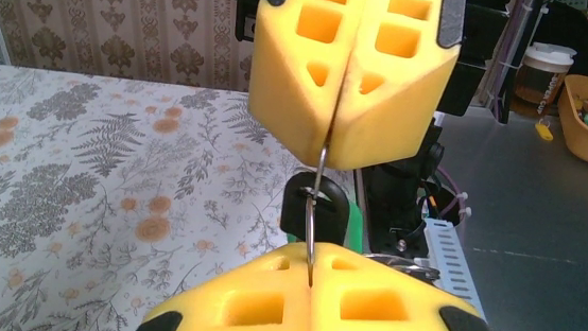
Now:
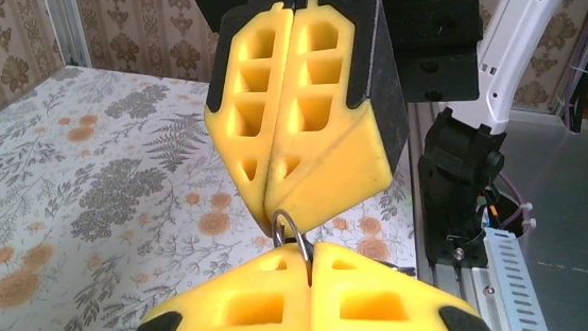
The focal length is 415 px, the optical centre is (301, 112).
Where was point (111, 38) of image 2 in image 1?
[33, 33]
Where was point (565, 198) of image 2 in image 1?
[496, 186]
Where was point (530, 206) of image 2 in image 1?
[465, 195]
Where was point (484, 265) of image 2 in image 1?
[425, 255]
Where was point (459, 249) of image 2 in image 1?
[401, 241]
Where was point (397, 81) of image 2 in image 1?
moved
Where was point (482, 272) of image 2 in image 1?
[423, 261]
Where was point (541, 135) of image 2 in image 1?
[474, 127]
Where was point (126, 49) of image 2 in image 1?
[51, 45]
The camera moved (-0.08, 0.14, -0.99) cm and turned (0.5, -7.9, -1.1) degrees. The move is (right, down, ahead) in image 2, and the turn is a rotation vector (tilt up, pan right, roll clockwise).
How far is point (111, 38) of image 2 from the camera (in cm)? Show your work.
In image 1: (33, 33)
Lens distortion: small
Corrected for the turn = (33, 33) rotated by (-0.5, 7.9, 1.1) degrees = (110, 38)
Parallax in x = 110 − 111 = -1 px, too small to triangulate
Estimated depth ≈ 89.9 cm
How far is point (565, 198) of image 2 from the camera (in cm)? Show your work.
In image 1: (496, 186)
Lens distortion: small
Corrected for the turn = (496, 186) rotated by (-0.5, 7.9, 1.1) degrees = (570, 200)
Parallax in x = 570 − 565 = 5 px, too small to triangulate
Estimated depth ≈ 60.0 cm
